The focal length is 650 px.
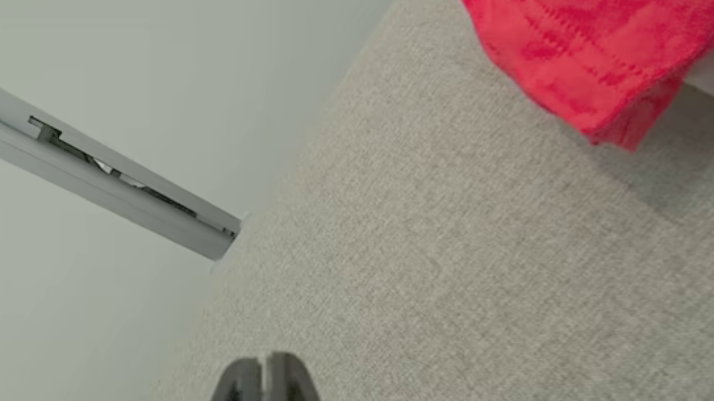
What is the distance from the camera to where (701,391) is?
15.7 centimetres

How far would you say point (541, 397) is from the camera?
7.45 inches

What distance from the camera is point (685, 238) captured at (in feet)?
0.61

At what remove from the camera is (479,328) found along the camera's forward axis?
224 millimetres

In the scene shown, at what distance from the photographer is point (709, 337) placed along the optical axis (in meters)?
0.16

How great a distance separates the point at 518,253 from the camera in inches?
8.96
